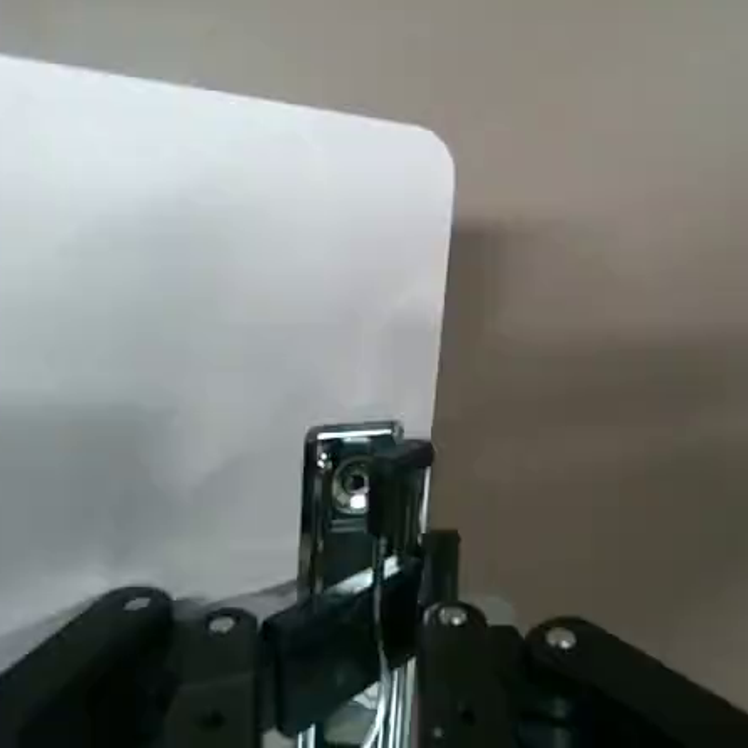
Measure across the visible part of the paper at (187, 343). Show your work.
True span ≈ 9.1 cm
Edge pixels: (187, 89), (187, 594)
Span in pixels = 594 - 89 = 505 px
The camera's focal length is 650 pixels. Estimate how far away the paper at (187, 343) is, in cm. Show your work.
Depth = focal length * true span / span in pixels = 650 * 9.1 / 505 = 11.7 cm
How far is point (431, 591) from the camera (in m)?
0.122
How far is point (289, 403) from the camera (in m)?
0.126
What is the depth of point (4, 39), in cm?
20.1
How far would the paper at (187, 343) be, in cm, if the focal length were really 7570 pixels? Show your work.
Depth = focal length * true span / span in pixels = 7570 * 9.1 / 505 = 136.4 cm
